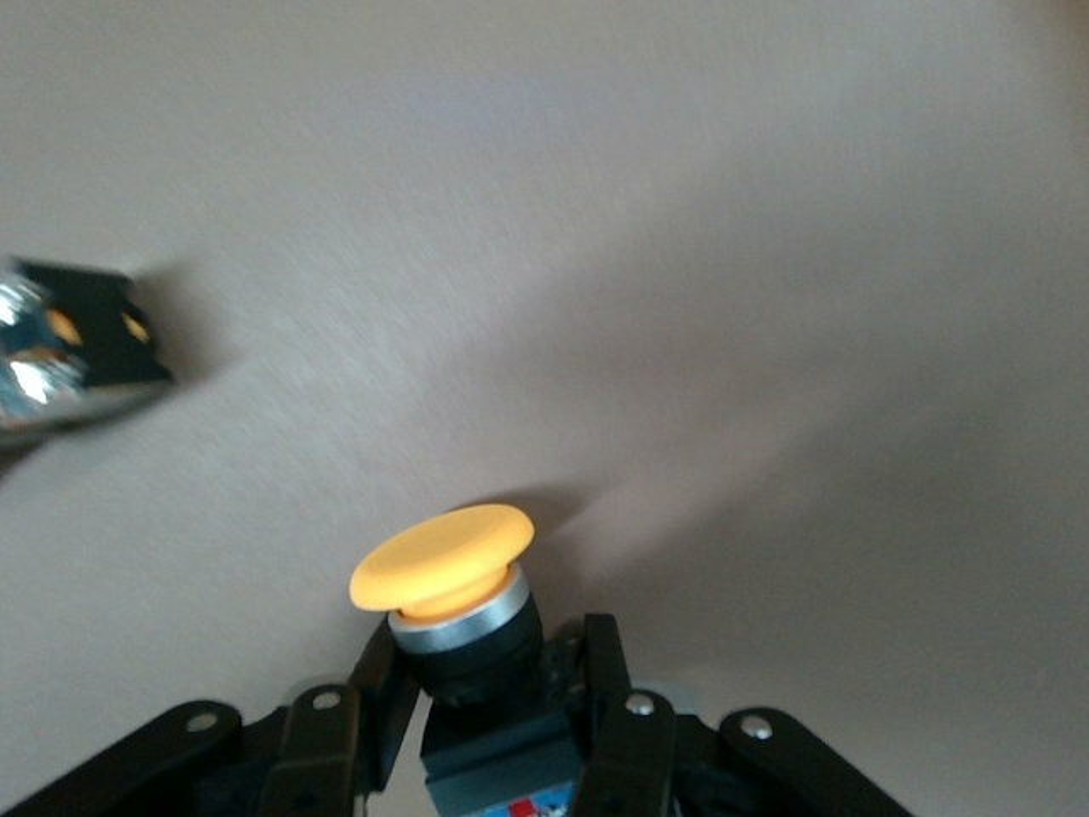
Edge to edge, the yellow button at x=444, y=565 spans 1.5 in.
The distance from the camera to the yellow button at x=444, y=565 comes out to 5.1 in.
